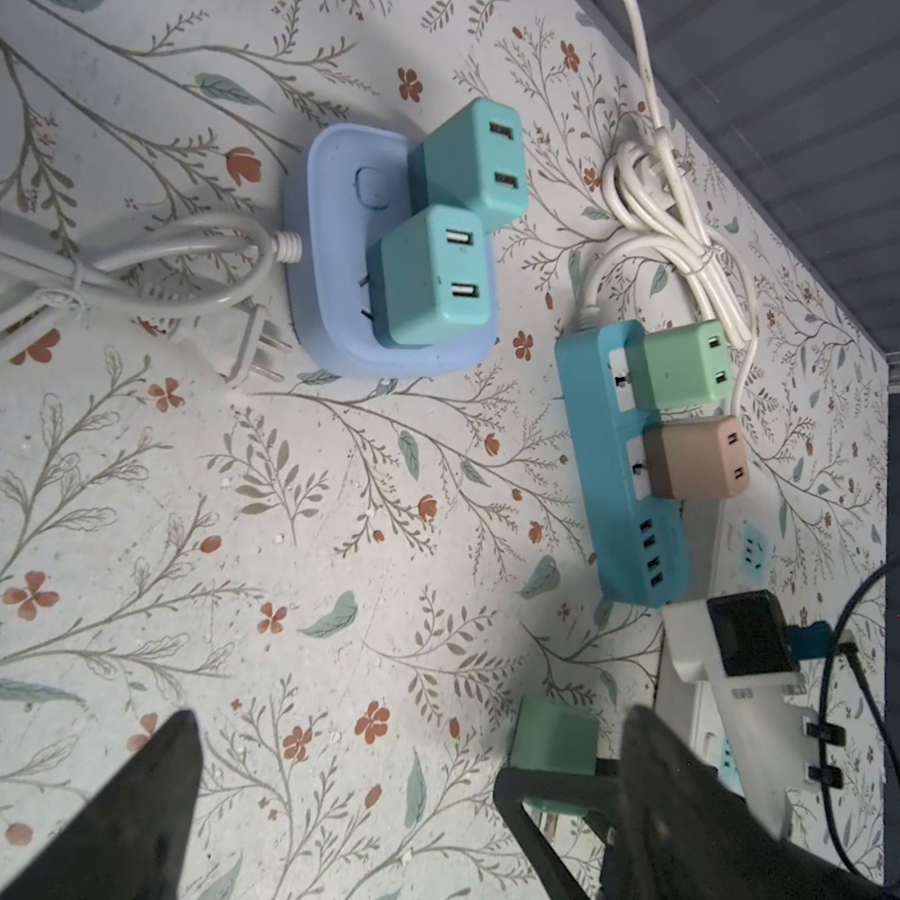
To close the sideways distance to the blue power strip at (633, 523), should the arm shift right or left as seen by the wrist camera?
Right
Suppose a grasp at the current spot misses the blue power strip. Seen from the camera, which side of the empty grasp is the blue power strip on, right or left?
Right
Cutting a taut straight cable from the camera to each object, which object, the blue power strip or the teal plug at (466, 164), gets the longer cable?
The blue power strip
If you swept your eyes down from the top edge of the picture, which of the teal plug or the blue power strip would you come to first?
The teal plug
